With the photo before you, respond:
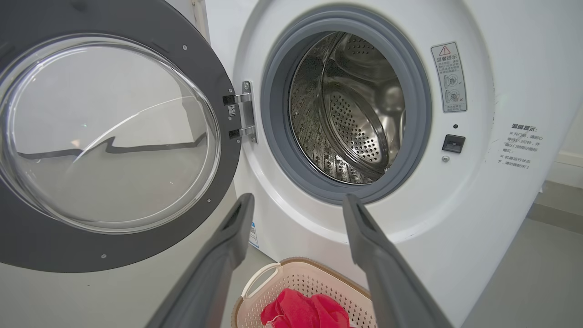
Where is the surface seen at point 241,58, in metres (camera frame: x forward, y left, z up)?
(0.483, 0.107, 0.270)

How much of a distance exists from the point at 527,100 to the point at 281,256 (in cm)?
60.8

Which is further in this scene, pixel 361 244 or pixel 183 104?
pixel 183 104

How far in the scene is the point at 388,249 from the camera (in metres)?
0.072

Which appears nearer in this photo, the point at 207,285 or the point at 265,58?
the point at 207,285

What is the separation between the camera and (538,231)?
0.813 meters

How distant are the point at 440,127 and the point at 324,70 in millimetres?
553

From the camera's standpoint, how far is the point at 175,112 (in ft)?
1.438

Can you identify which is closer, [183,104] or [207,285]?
[207,285]

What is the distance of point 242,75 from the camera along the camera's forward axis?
1.676ft

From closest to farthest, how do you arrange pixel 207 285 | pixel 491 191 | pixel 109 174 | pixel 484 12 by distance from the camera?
pixel 207 285
pixel 484 12
pixel 491 191
pixel 109 174

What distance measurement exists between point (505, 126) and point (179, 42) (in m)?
0.512

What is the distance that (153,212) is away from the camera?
1.504 ft

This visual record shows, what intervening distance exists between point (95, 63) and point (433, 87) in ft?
1.648

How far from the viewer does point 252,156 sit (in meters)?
0.594

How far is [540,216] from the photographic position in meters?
0.844

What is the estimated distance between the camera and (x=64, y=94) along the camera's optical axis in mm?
327

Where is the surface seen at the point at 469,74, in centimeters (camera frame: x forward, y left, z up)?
(25.7, -21.3, 12.9)

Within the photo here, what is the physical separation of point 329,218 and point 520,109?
0.354m

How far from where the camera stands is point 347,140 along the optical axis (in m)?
0.827

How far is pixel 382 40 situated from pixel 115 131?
1.479ft

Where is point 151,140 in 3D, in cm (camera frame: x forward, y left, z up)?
(42.4, 26.6, 7.9)

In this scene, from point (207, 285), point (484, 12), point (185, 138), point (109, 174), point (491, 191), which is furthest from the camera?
point (185, 138)
